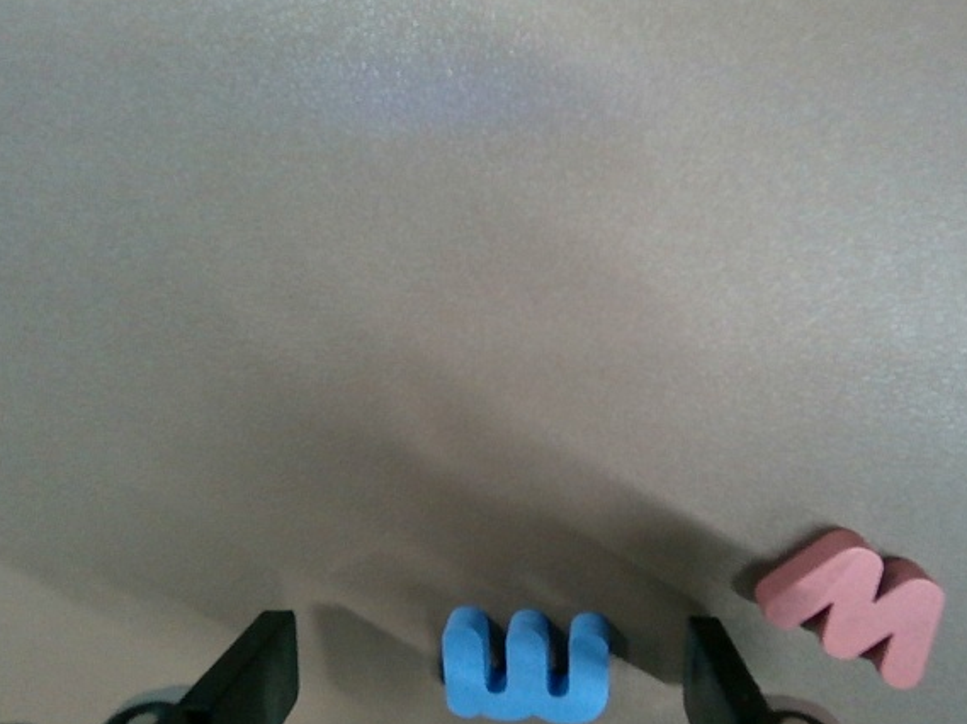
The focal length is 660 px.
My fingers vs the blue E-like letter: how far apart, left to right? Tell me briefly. Maybe 0.9 centimetres to the right.
